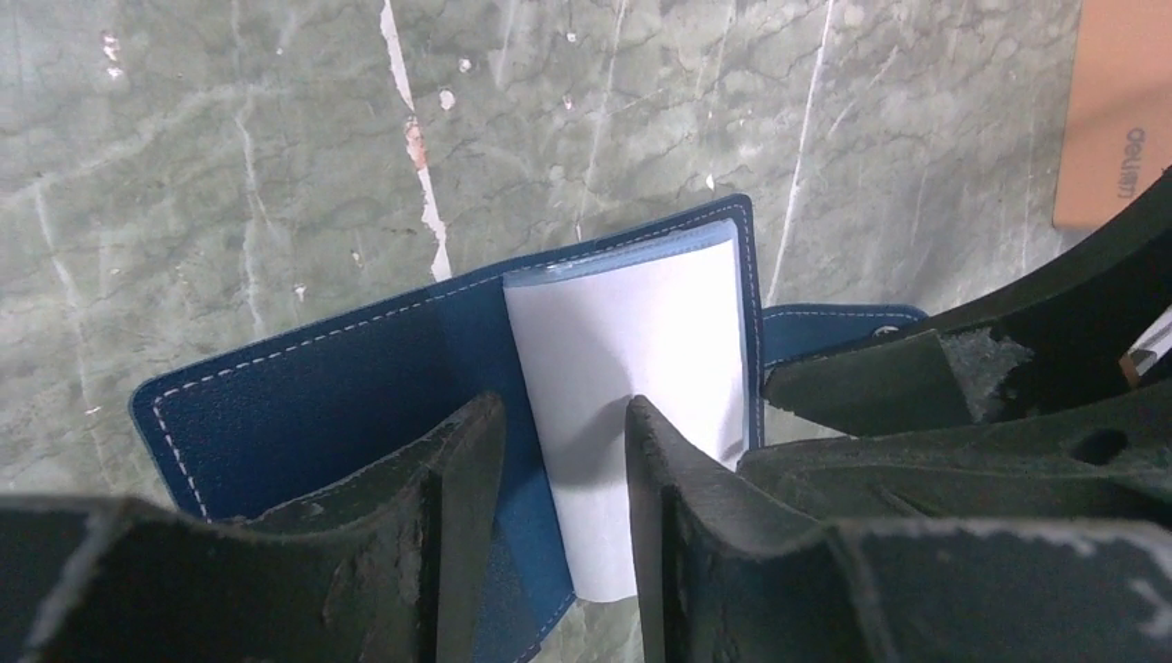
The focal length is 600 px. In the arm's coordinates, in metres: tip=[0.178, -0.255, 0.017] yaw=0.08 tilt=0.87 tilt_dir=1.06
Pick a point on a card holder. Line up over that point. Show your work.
Card holder: pixel (278, 415)
Going straight down, the gripper lands at: (551, 400)
Error right in the picture ≈ -0.062 m
Error up in the picture ≈ 0.005 m, after correcting for the viewing angle (in raw pixels, the point is below the landing spot)
Picture right, in the arm's axes = (cos(yaw), sin(yaw)) = (cos(0.08), sin(0.08)) = (0.997, 0.080)
Picture up, in the arm's axes = (-sin(yaw), cos(yaw)) = (-0.080, 0.997)
Move = error right · picture right + error up · picture up = -0.062 · (0.997, 0.080) + 0.005 · (-0.080, 0.997) = (-0.062, 0.000) m
Goal = tip + move = (0.178, -0.255) + (-0.062, 0.000) = (0.116, -0.255) m
Length of the move = √((-0.062)² + 0.000²) = 0.062 m
Lined up before the move (within 0.02 m)? 0.062 ≥ 0.02, so no
